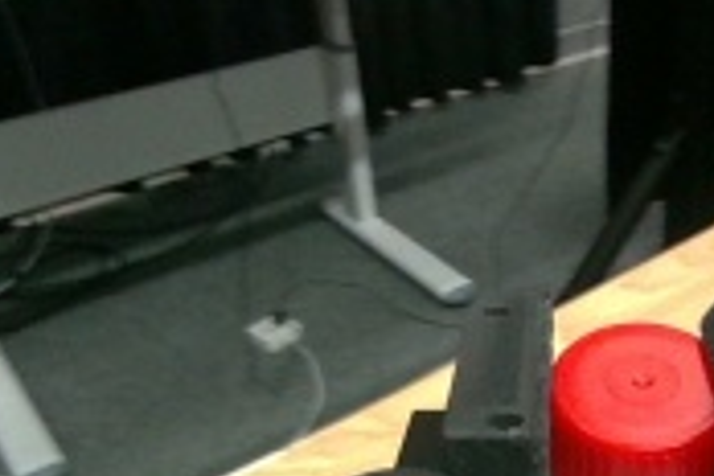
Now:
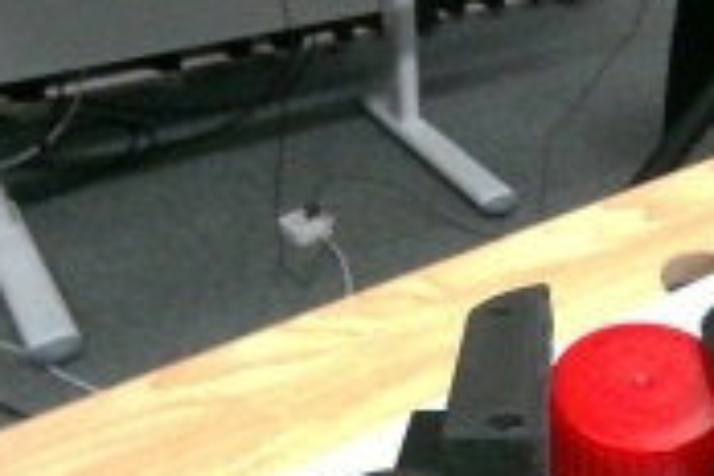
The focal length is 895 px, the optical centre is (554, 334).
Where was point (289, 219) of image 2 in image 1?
[258, 328]
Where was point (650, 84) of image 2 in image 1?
[594, 162]
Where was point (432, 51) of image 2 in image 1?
[385, 150]
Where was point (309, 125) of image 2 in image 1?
[272, 232]
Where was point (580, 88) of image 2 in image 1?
[528, 173]
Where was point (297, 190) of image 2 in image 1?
[264, 298]
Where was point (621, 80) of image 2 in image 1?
[567, 161]
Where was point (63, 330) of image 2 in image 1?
[48, 457]
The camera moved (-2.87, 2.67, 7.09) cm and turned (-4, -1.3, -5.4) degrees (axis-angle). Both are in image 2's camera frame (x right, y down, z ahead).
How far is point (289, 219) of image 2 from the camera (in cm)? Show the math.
In image 1: (258, 328)
Lens distortion: small
Without the rotation = (258, 328) rotated by (4, 1.3, 5.4) degrees = (284, 239)
Disparity in y = 239 − 219 = 20 px
Pixels from centre = 239 − 334 = -95 px
Depth = (focal length × move down − pixels from centre × move ahead) ÷ disparity = (895 × 2.67 − (-95) × 7.09) ÷ 20 = (2389.65 − (-673.55)) ÷ 20 = 3063.2 ÷ 20 = 153.2 cm
